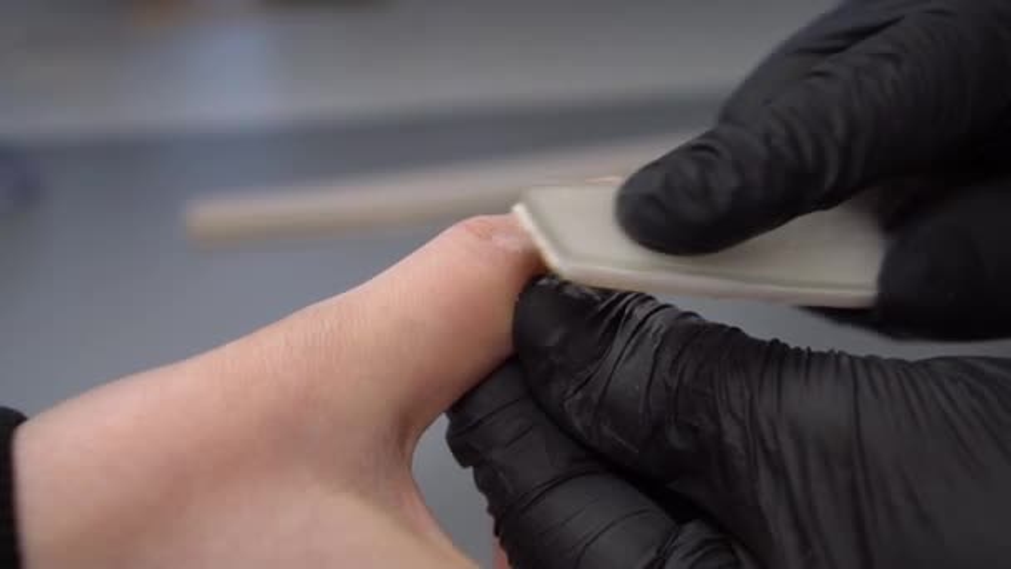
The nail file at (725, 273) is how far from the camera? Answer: Maybe 26.0 cm.
